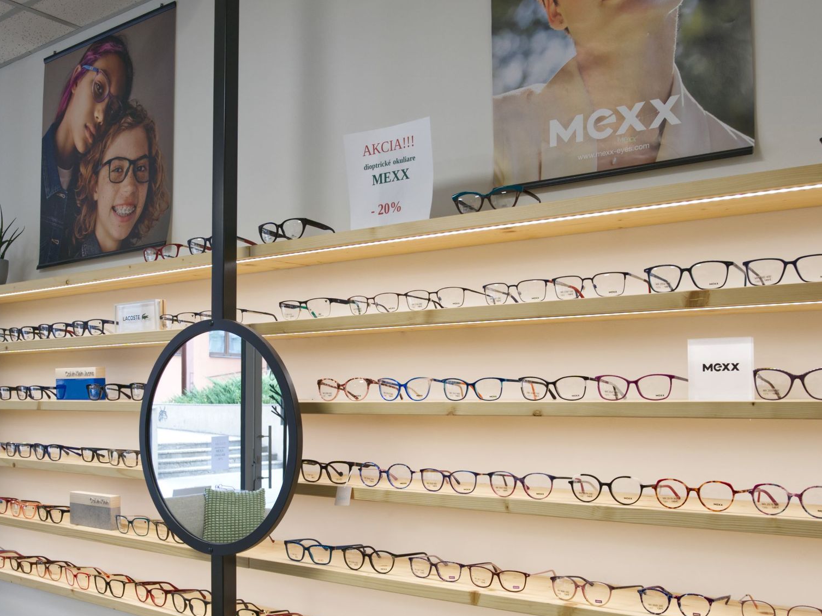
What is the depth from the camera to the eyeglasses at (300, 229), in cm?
292.4
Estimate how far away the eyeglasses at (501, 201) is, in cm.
238.5
